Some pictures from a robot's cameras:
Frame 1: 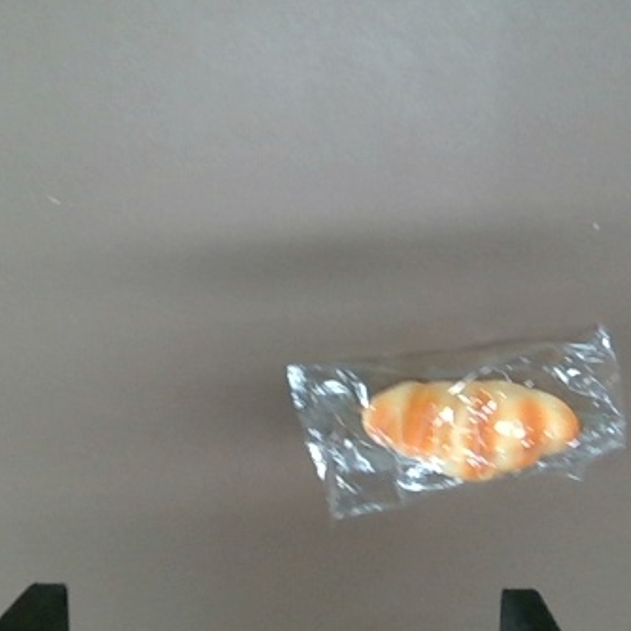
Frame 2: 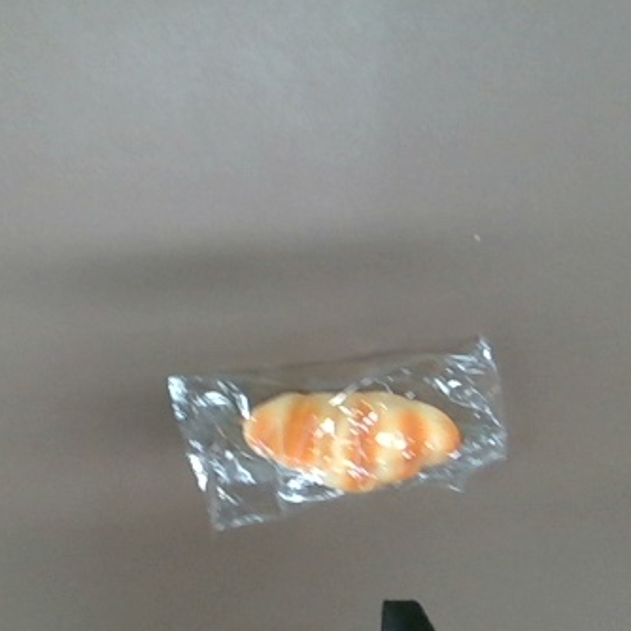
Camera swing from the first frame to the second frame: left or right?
Right.

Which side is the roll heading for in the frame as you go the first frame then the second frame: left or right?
Left.

